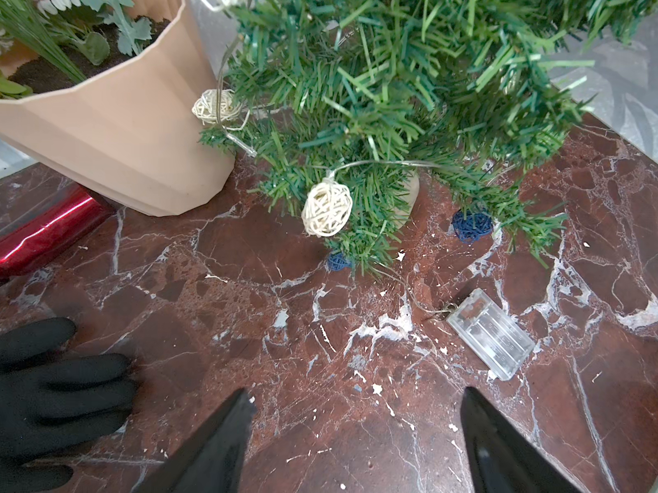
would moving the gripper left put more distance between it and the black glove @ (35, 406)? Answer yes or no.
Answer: no
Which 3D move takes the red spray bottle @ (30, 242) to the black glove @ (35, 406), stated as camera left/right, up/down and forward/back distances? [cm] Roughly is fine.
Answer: 6 cm right, 14 cm down, 5 cm back
